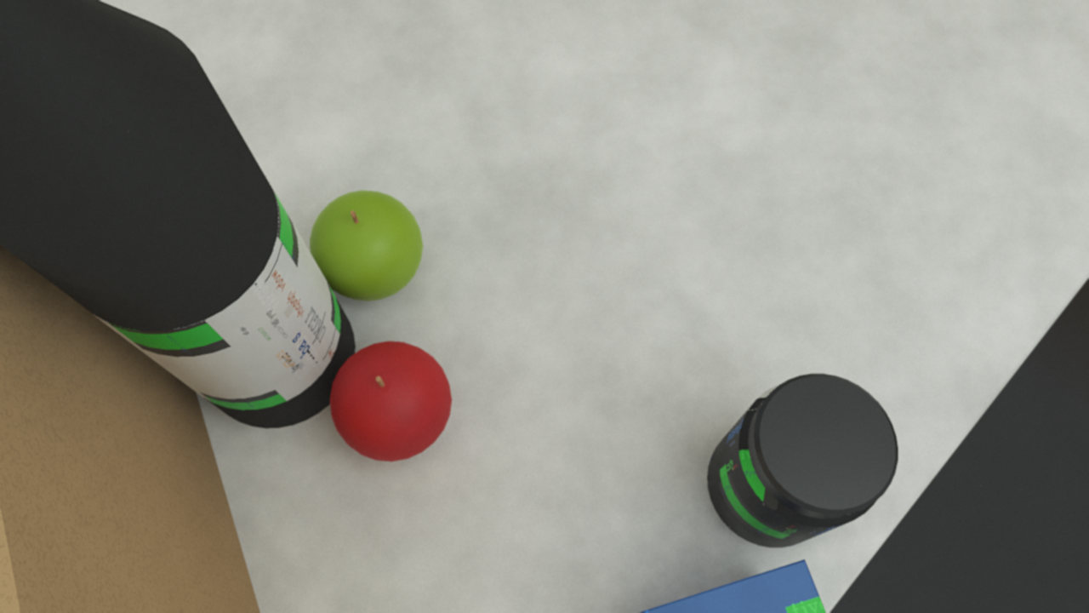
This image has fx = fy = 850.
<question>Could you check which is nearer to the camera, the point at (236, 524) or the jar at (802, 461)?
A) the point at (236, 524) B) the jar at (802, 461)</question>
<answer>B</answer>
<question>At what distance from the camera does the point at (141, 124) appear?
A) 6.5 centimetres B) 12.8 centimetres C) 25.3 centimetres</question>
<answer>C</answer>
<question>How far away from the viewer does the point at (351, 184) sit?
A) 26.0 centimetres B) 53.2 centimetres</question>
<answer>B</answer>
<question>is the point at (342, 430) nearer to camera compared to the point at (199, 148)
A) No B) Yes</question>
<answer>A</answer>
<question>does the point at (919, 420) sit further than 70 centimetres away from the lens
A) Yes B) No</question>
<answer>B</answer>
